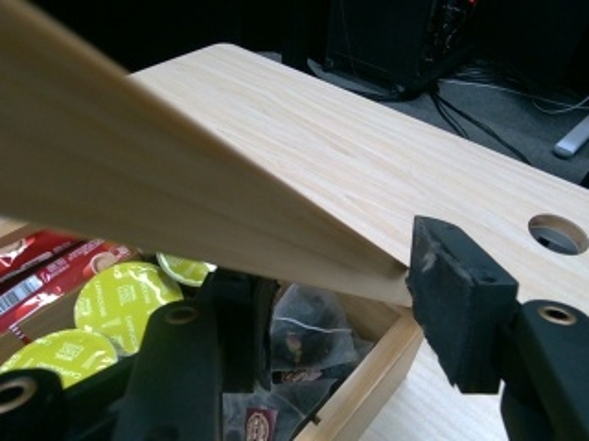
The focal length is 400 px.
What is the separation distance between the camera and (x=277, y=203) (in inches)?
2.43

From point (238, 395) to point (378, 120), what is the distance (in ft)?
1.235

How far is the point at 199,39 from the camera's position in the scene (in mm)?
1492

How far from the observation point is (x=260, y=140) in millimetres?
446

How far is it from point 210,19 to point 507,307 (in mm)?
1652

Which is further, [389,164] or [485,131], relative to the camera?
[485,131]

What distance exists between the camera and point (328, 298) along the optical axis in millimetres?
208

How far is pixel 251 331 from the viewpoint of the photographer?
2.79 inches

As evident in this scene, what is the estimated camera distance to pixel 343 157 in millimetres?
424

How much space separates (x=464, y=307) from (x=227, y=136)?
1.345 ft

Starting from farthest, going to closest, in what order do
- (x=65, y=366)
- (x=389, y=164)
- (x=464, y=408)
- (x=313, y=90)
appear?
(x=313, y=90), (x=389, y=164), (x=464, y=408), (x=65, y=366)

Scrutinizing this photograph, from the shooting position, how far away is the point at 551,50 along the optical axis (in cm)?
145.7

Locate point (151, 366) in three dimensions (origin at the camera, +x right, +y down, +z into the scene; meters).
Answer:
(-0.020, 0.020, 0.056)

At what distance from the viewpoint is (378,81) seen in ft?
5.928

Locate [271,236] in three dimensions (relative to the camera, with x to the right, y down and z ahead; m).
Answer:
(-0.004, 0.002, 0.064)

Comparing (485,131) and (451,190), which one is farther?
(485,131)

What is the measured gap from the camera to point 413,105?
173.9cm

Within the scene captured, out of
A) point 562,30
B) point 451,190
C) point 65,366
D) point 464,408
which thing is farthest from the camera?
point 562,30

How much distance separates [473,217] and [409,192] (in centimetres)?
6.4

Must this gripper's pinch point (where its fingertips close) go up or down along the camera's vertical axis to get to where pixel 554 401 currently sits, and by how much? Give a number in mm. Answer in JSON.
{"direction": "down", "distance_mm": 17}

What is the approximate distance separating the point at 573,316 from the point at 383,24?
69.48 inches

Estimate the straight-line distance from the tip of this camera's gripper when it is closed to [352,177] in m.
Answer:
0.297

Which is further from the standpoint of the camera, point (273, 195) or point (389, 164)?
point (389, 164)

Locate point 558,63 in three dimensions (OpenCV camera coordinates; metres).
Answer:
(0.993, -0.591, 1.455)

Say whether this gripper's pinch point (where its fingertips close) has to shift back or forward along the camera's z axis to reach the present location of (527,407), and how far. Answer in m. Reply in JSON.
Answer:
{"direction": "back", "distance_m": 0.049}

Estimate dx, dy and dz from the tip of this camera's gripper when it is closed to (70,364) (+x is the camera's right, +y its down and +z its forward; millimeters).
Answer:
(-112, 58, 68)

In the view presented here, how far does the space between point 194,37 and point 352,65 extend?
2.293 feet
